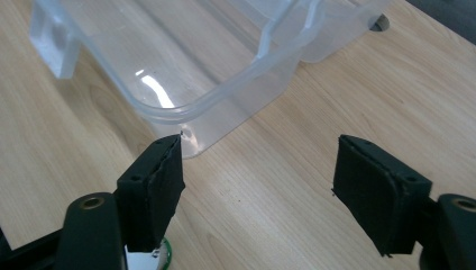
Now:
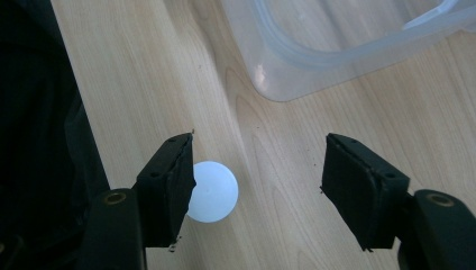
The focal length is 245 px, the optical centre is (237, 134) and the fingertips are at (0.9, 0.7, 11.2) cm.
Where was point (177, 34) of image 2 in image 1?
[87, 130]
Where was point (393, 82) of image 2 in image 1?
[280, 112]
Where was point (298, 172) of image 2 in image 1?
[226, 213]
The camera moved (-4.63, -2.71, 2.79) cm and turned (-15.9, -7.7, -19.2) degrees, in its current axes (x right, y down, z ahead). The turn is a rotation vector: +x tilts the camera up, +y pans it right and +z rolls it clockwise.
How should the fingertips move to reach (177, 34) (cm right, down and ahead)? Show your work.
Match in image 1: (87, 130)
Lens distortion: small
Corrected for the turn = (87, 130) rotated by (15.9, 7.7, 19.2) degrees = (141, 19)
Parallax in x = 141 - 177 = -36 px
Pixels from centre = 141 - 237 = -96 px
Depth = (focal length * move right - pixels from centre * move ahead) / parallax = (245 * (-4.63) - (-96) * 2.79) / (-36) = (-1134.35 - (-267.84)) / (-36) = -866.51 / (-36) = 24.1 cm
Right of the camera = (x - centre x) * depth / focal length = (177 - 237) * 24.1 / 245 = -5.9 cm
Down from the camera = (y - centre y) * depth / focal length = (34 - 134) * 24.1 / 245 = -9.8 cm
Offset = (right, down, depth) - fingertips = (-5.9, -9.8, 24.1) - (0.9, 0.7, 11.2) = (-6.8, -10.5, 12.9) cm
If I closed now, would that point be between the fingertips? no
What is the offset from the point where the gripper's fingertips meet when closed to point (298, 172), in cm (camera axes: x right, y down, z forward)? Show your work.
Match in image 1: (226, 213)
Lens distortion: small
Corrected for the turn = (226, 213) rotated by (15.9, 7.7, 19.2) degrees = (245, 141)
Parallax in x = 245 - 298 = -53 px
Pixels from centre = 245 - 237 = 8 px
Depth = (focal length * move right - pixels from centre * move ahead) / parallax = (245 * (-4.63) - 8 * 2.79) / (-53) = (-1134.35 - 22.32) / (-53) = -1156.67 / (-53) = 21.8 cm
Right of the camera = (x - centre x) * depth / focal length = (298 - 237) * 21.8 / 245 = 5.4 cm
Down from the camera = (y - centre y) * depth / focal length = (172 - 134) * 21.8 / 245 = 3.4 cm
Offset = (right, down, depth) - fingertips = (5.4, 3.4, 21.8) - (0.9, 0.7, 11.2) = (4.5, 2.7, 10.6) cm
If I closed now, would that point be between the fingertips? no
